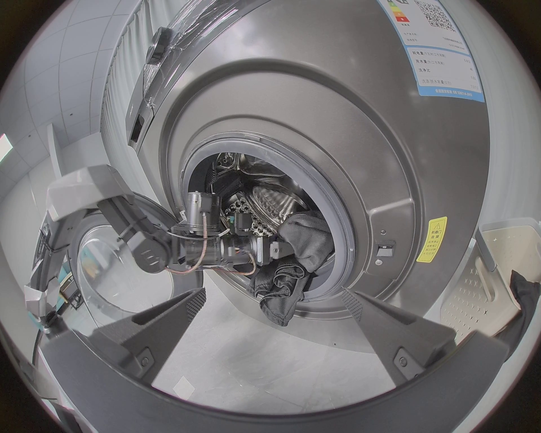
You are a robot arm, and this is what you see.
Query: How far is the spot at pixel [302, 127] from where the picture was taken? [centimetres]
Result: 11.4 cm
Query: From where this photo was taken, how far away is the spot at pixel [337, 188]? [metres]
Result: 0.128 m
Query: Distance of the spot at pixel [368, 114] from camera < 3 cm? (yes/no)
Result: no
